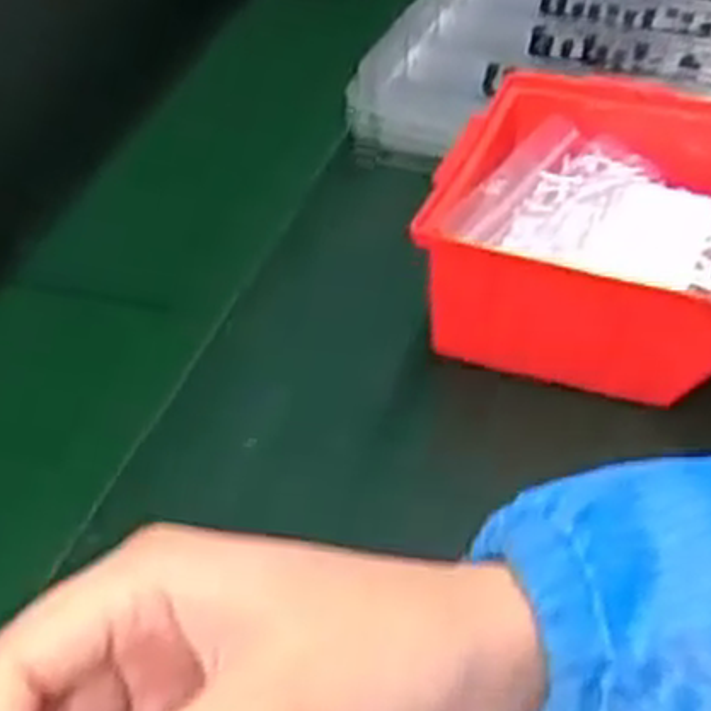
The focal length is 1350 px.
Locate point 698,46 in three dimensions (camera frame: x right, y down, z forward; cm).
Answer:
(17.1, -15.4, 66.5)

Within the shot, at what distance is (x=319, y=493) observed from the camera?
1.724 ft

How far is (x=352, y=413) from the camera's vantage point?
1.792 feet

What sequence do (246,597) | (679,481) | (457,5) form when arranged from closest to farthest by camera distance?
1. (246,597)
2. (679,481)
3. (457,5)

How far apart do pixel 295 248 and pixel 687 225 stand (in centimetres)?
18.9

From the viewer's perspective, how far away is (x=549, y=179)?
55.2cm

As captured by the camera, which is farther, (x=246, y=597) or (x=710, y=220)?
(x=710, y=220)

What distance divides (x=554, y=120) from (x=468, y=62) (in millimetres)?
95

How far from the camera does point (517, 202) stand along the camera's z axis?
1.812 feet

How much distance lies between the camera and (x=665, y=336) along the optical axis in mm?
492

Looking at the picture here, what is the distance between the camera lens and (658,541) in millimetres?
312

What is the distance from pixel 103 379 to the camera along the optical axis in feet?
1.86

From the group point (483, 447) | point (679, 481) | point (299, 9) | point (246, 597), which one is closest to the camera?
point (246, 597)

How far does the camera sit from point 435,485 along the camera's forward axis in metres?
0.53

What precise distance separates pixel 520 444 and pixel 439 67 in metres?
0.22

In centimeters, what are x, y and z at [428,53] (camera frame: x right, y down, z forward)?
(3.7, -14.9, 66.7)

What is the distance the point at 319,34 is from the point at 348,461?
32.7 centimetres

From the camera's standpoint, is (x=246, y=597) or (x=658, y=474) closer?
(x=246, y=597)

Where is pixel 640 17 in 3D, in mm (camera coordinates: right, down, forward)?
(148, -175, 694)

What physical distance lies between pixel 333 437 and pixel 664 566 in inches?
9.69

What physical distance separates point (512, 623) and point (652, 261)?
0.902 ft

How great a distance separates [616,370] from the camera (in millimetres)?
512

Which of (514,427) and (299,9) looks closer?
(514,427)
